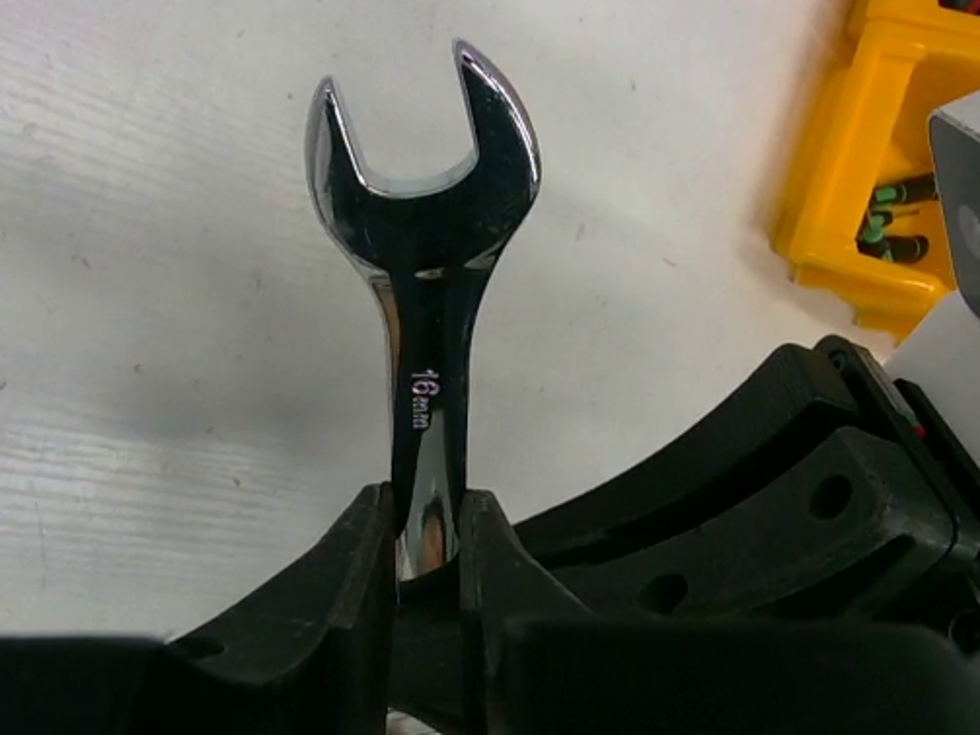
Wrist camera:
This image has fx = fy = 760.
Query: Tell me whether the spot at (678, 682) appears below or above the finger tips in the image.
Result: below
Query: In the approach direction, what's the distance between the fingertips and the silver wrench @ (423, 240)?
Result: 1.3 cm
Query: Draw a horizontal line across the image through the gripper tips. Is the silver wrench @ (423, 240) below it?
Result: no
